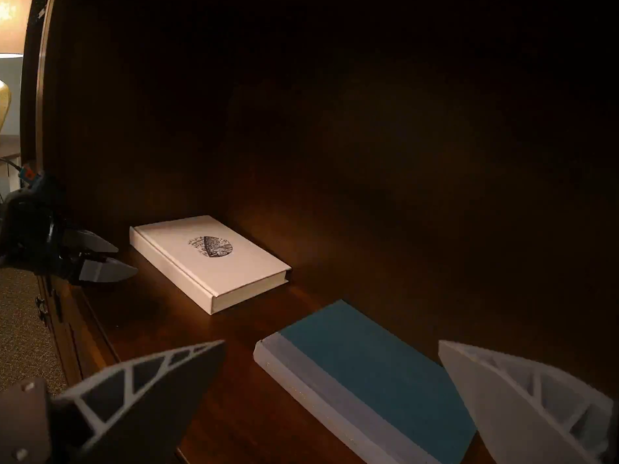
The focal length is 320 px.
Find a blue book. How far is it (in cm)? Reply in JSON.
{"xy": [389, 403], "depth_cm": 32.8}
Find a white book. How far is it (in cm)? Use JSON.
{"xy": [211, 263], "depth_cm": 48.2}
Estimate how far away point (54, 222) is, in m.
0.32
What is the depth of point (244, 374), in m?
0.35
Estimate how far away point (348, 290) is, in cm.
47.2
